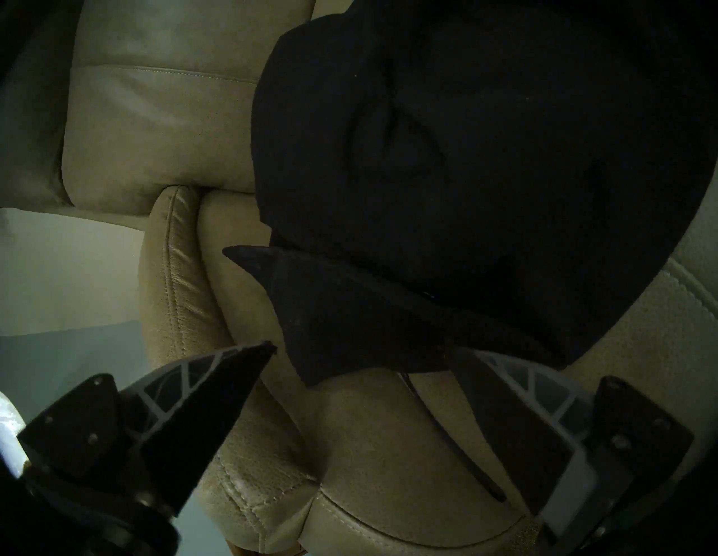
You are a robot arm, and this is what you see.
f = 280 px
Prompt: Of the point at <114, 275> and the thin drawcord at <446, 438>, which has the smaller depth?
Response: That's the thin drawcord at <446, 438>.

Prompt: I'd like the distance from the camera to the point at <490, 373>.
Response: It's about 3.4 inches away.

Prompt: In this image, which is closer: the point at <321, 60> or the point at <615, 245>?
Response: Pretty sure it's the point at <615, 245>.

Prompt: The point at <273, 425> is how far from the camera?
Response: That's 5.7 inches.

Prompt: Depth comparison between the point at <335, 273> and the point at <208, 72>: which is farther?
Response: The point at <208, 72>, I'd say.

